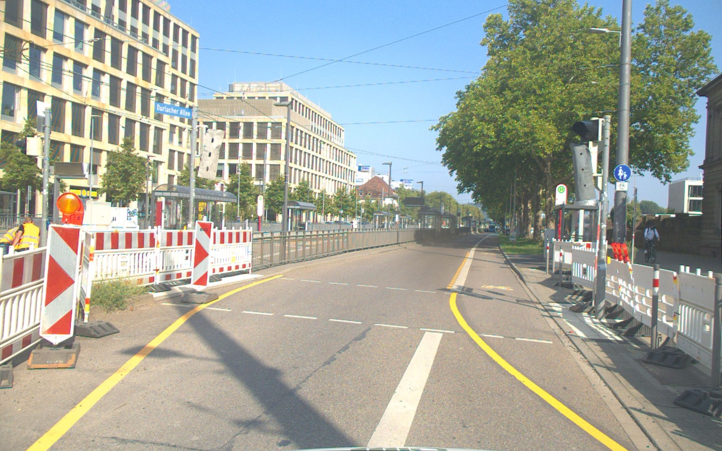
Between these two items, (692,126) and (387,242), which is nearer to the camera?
(387,242)

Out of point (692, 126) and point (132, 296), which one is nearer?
point (132, 296)

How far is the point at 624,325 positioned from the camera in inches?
424

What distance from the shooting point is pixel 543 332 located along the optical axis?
32.4ft

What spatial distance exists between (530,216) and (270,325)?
66.1 m

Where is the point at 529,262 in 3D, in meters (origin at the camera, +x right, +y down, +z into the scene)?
(7.90, 1.89, 29.56)

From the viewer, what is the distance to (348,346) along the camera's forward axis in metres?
7.85

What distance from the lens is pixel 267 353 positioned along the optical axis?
7307mm

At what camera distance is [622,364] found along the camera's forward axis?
7.50 metres

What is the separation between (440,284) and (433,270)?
526 cm

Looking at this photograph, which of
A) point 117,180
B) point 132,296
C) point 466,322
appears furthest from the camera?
point 117,180

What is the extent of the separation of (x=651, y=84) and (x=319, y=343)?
37.5 m

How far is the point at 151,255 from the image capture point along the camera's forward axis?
10.6 m

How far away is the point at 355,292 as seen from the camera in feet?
46.0

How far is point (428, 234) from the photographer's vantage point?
176ft

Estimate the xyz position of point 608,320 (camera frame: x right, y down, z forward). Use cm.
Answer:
(437, 170, 1096)

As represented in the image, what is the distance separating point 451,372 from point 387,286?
920 centimetres

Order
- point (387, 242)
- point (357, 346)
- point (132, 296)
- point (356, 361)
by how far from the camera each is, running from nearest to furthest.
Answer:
point (356, 361), point (357, 346), point (132, 296), point (387, 242)

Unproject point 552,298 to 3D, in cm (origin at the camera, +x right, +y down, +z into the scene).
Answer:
(464, 182, 1516)

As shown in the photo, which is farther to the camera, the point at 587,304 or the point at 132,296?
the point at 587,304

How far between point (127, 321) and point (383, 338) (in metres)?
3.76

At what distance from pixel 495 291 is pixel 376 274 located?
425 centimetres

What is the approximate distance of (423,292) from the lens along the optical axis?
1486cm
